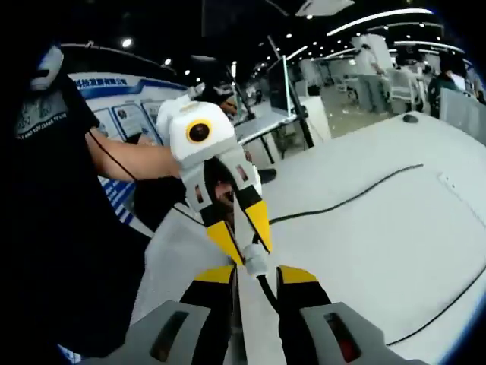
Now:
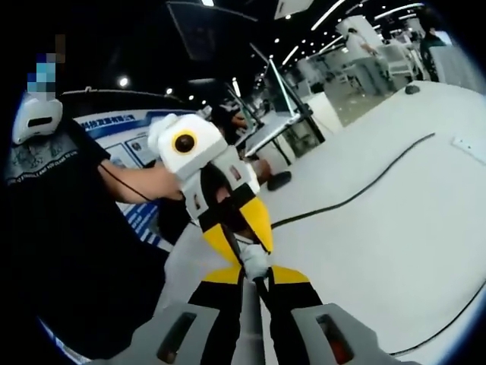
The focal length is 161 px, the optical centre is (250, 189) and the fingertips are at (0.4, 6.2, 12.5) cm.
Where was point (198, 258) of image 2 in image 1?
[178, 246]
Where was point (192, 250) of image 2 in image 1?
[173, 237]
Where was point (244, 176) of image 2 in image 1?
[250, 178]
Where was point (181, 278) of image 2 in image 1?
[161, 266]
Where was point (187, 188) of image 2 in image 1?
[188, 177]
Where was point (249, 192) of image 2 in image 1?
[255, 195]
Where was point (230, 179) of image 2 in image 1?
[236, 178]
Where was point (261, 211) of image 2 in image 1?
[265, 214]
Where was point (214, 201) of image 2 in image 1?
[215, 196]
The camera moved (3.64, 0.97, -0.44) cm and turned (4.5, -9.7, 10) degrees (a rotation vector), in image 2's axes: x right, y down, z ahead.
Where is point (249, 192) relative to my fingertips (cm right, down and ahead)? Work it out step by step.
Same point in image 1: (255, 195)
Lens distortion: small
With the camera's turn undone = (255, 195) rotated by (-4.5, 9.7, -10) degrees = (285, 205)
Disparity in x = 285 − 249 = 36 px
Pixels from centre = 285 − 250 = 35 px
Depth = (focal length × move right − pixels from centre × move ahead) ÷ disparity = (161 × 3.64 − 35 × (-0.44)) ÷ 36 = (586.04 − (-15.4)) ÷ 36 = 601.44 ÷ 36 = 16.7 cm
Right of the camera = (x − centre x) × depth ÷ focal length = (249 − 250) × 16.7 ÷ 161 = -0.1 cm
Down from the camera = (y − centre y) × depth ÷ focal length = (192 − 189) × 16.7 ÷ 161 = 0.3 cm
Offset = (right, down, depth) − fingertips = (-0.1, 0.3, 16.7) − (0.4, 6.2, 12.5) = (-0.5, -5.9, 4.2) cm
Would closing now pinch that exact spot? no
